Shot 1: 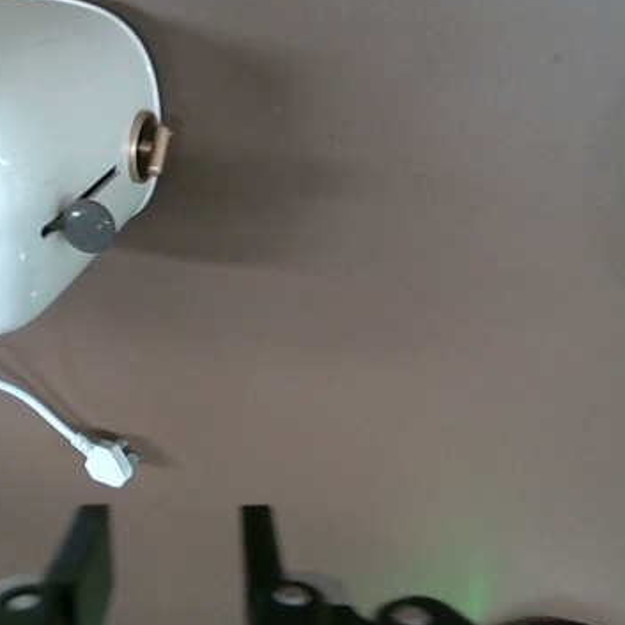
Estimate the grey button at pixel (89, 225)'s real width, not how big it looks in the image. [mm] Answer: About 24 mm
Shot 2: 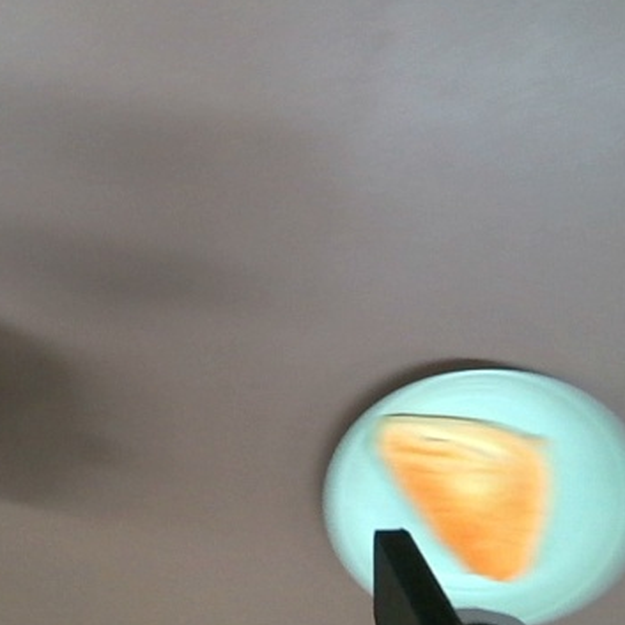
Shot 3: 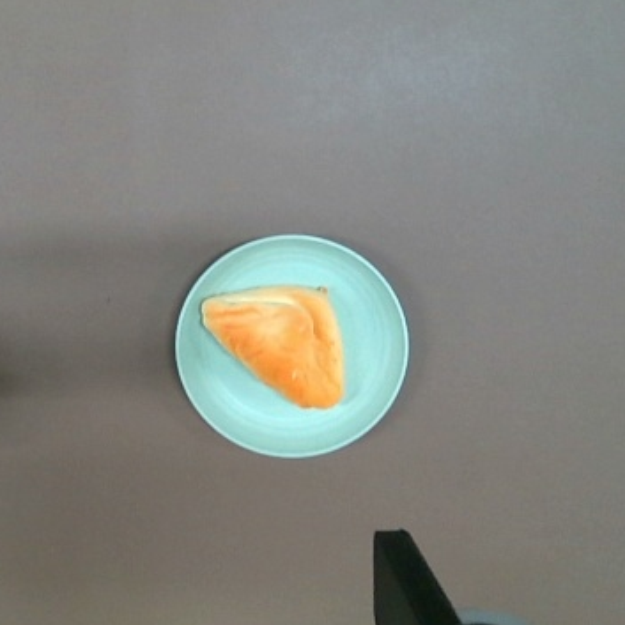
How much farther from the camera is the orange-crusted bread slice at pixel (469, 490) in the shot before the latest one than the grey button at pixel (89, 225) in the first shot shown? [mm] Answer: 143 mm
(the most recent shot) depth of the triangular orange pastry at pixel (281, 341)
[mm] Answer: About 562 mm
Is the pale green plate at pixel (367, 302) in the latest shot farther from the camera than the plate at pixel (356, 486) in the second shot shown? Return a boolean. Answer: True
